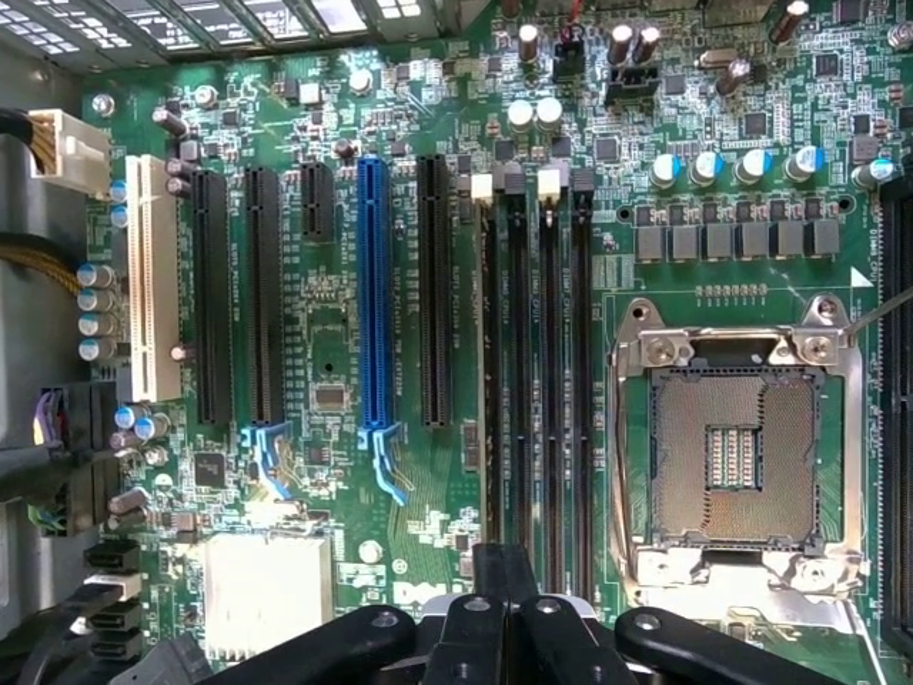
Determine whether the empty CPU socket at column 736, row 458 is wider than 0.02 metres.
yep
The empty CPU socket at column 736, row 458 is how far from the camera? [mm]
It's 180 millimetres away.
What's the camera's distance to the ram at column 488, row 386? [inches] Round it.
Somewhere near 7 inches.
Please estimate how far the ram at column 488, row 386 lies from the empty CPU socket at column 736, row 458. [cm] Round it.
I'd say 8 centimetres.
